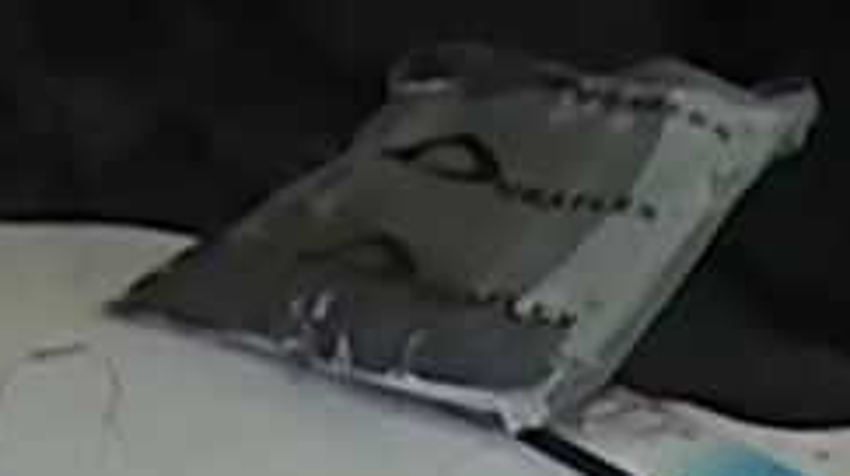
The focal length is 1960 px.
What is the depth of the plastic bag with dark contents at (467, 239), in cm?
109.4
